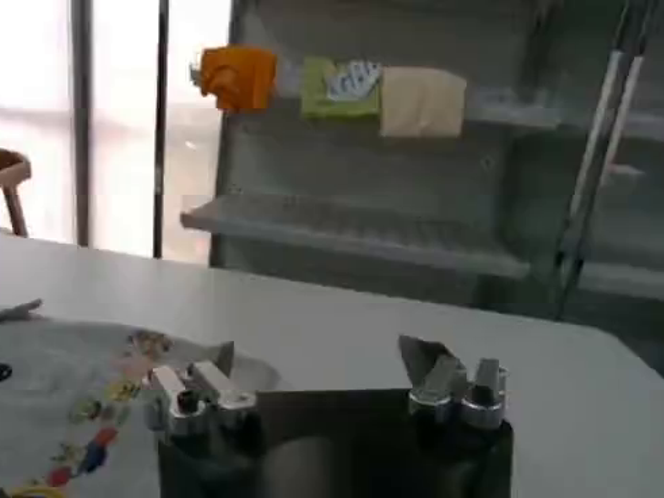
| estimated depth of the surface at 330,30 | 4.6 ft |
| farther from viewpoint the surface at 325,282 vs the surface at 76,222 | the surface at 76,222 |
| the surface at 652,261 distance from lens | 4.4 ft |
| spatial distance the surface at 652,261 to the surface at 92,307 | 4.8 ft |
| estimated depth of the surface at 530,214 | 4.6 ft |
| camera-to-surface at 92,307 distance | 1.5 ft |
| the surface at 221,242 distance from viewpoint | 5.1 ft |
